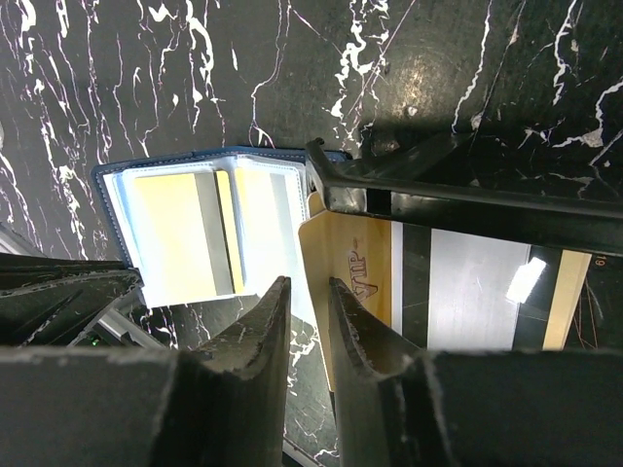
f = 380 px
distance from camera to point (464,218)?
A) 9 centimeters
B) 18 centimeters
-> A
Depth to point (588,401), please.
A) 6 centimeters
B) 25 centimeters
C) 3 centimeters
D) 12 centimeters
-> C
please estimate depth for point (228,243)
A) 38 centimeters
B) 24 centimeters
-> B
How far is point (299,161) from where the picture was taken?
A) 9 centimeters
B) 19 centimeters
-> B
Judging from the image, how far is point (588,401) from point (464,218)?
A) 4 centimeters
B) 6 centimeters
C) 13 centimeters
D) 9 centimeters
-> B
